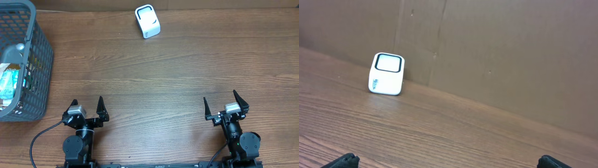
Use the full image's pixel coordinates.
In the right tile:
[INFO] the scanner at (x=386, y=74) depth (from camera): 19.7 inches
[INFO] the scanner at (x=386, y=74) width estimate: 3.5 inches
